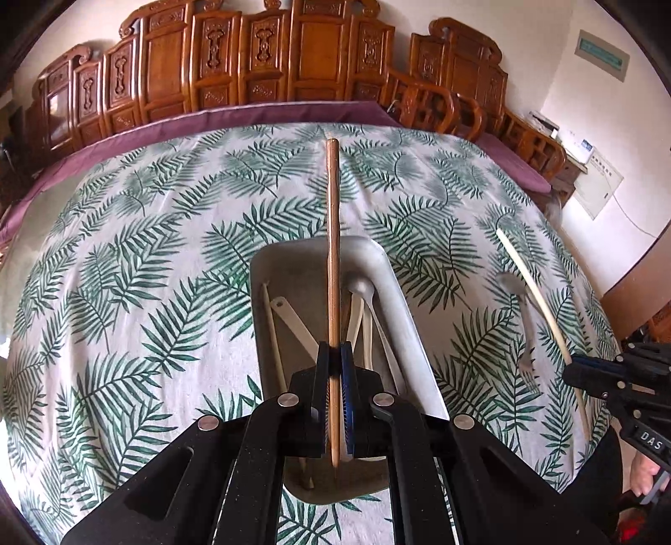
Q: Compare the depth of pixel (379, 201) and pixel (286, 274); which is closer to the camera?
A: Closer: pixel (286, 274)
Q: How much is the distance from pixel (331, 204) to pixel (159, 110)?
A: Around 128.4 centimeters.
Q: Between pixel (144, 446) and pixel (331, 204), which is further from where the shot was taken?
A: That's pixel (144, 446).
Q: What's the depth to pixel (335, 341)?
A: Approximately 12.5 centimeters.
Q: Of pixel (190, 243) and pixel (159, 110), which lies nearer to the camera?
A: Pixel (190, 243) is closest.
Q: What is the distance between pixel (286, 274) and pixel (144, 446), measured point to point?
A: 22.5 centimeters
